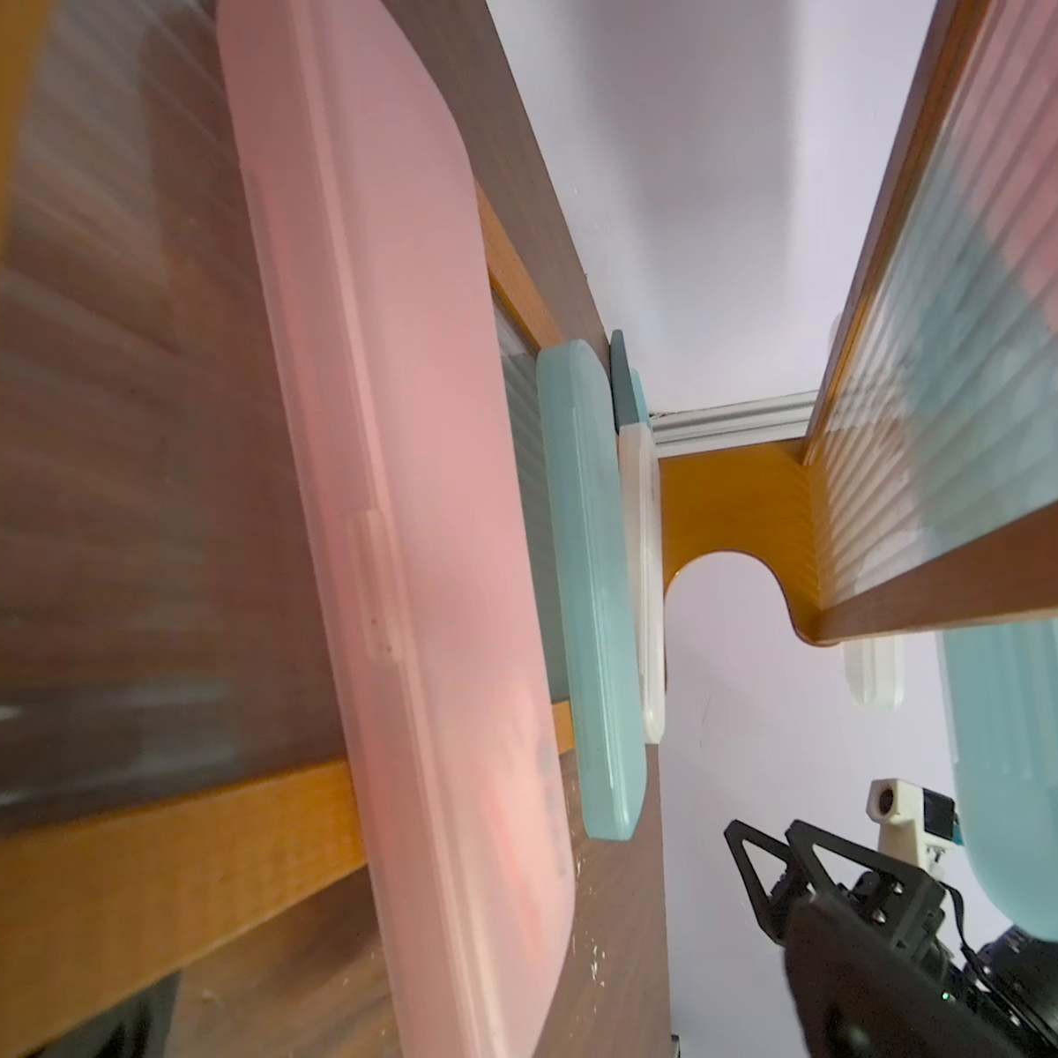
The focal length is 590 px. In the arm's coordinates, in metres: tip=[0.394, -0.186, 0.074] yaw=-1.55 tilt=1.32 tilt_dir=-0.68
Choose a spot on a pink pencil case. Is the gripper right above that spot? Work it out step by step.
Pink pencil case: pixel (360, 182)
Spot straight below the gripper: (289, 900)
Offset right in the picture ≈ -0.032 m (as if seen from straight overhead; perspective puts the point's pixel right of the landing spot)
Offset up in the picture ≈ 0.121 m
Picture right, in the arm's axes = (cos(yaw), sin(yaw)) = (cos(-1.55), sin(-1.55)) = (0.021, -1.000)
Picture up, in the arm's axes = (-sin(yaw), cos(yaw)) = (1.000, 0.021)
Move = offset right · picture right + offset up · picture up = -0.032 · (0.021, -1.000) + 0.121 · (1.000, 0.021) = (0.120, 0.035) m
Goal = tip + move = (0.394, -0.186) + (0.120, 0.035) = (0.514, -0.151) m
Distance to move = √(0.120² + 0.035²) = 0.125 m
Lined up (within 0.02 m)? 0.125 ≥ 0.02, so no
